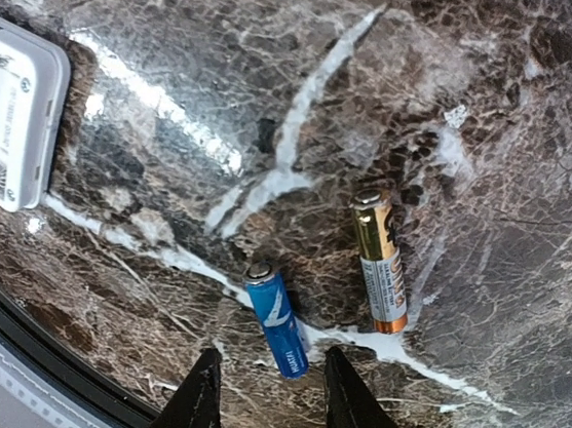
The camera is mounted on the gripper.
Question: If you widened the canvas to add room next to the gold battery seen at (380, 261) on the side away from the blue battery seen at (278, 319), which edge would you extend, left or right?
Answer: Right.

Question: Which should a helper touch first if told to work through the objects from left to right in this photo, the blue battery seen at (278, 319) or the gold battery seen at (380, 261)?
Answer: The blue battery.

